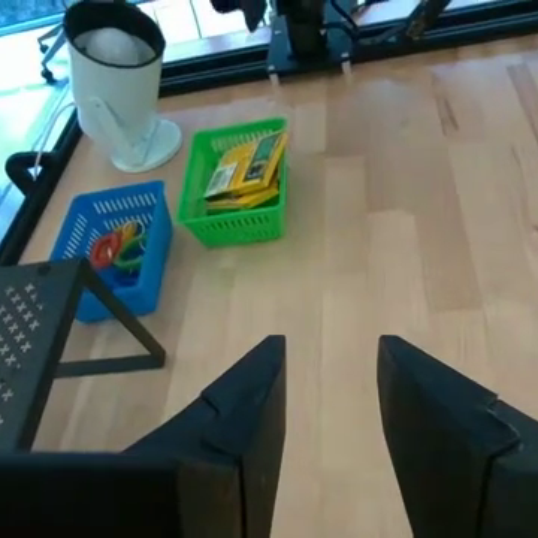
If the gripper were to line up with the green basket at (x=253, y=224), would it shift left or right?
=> Left
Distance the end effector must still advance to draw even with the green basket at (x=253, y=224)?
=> 389 mm
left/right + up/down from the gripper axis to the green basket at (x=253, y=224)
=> 45 mm left / 67 mm down
